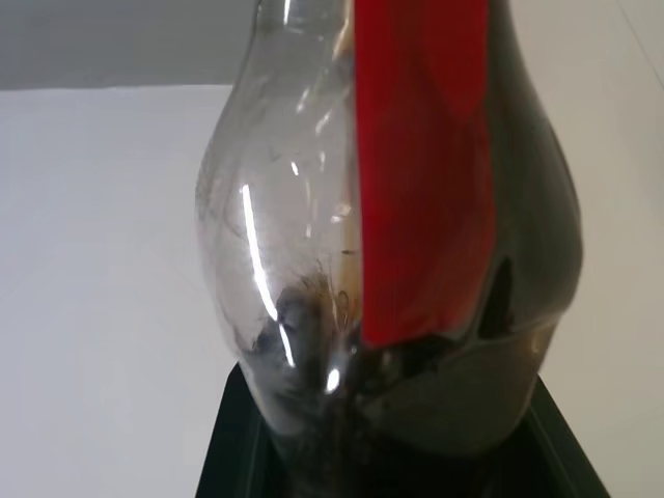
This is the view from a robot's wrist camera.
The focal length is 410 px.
the spot at pixel x=479, y=391 z-depth (millimetres)	67
the spot at pixel x=515, y=454 to the spot at pixel x=450, y=425 dist (millimetres)	13
the spot at pixel x=381, y=431 camera range (millimetres)	61
the spot at pixel x=557, y=448 distance to camera (millimetres)	63
distance camera to the spot at pixel x=380, y=393 (millimetres)	62
depth reading for the spot at pixel x=450, y=425 (millimetres)	65
the spot at pixel x=222, y=418 z-depth (millimetres)	66
